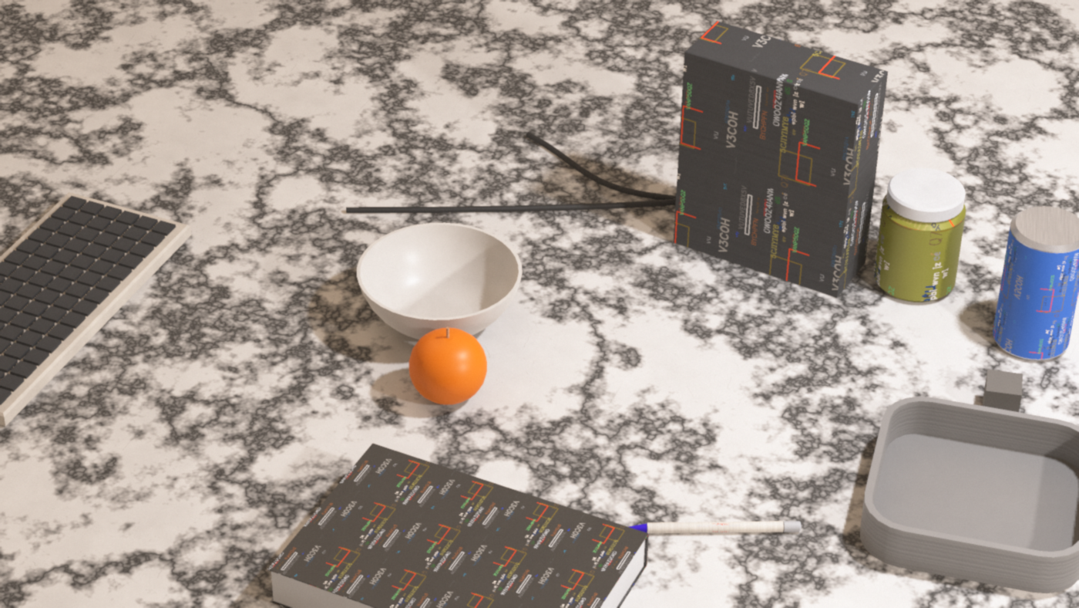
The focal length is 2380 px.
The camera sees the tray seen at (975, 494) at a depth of 1.91 m.
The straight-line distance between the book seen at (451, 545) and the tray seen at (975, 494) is 0.43 m.
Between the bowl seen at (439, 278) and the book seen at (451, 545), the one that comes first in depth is the book.
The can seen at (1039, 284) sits 2.01 m from the camera.
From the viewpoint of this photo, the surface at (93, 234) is 2.16 m away.
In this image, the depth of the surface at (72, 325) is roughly 2.05 m.
